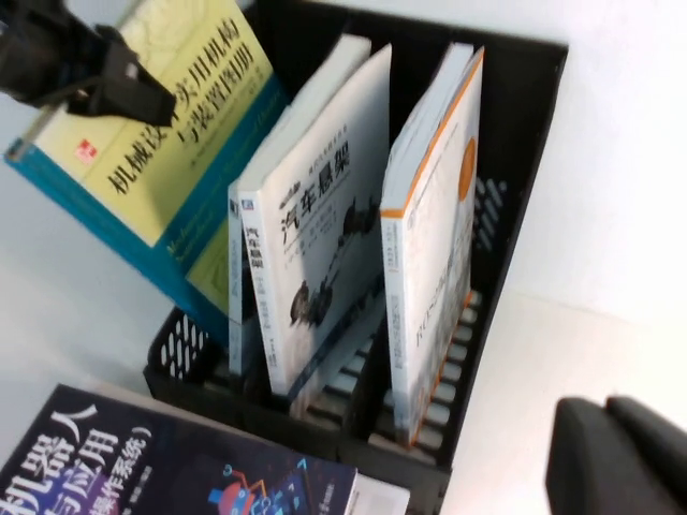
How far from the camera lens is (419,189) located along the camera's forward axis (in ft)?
1.26

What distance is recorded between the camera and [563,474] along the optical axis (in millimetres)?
109

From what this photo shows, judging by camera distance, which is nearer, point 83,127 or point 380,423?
point 83,127

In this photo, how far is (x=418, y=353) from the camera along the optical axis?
0.49 m

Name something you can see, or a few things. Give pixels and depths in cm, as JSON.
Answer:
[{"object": "stand", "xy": [515, 161], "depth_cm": 54.5}, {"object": "book", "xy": [161, 140], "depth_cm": 42.9}, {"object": "white table", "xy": [601, 268], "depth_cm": 61.3}]

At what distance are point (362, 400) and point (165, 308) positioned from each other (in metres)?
0.25

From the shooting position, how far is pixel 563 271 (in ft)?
2.08

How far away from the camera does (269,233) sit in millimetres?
407

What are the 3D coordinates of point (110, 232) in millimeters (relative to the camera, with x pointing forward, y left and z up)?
(416, 147, 25)

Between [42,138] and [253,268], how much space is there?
0.14 metres

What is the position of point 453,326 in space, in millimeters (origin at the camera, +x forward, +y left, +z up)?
(615, -106, -52)

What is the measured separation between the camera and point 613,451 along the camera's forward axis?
0.09 meters

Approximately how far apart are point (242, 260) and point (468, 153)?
7.59 inches

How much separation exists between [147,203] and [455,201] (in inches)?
8.85

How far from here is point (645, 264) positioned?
0.59 m

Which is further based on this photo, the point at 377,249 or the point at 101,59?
the point at 377,249

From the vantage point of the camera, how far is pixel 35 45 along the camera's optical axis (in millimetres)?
325

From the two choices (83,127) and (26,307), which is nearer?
(83,127)
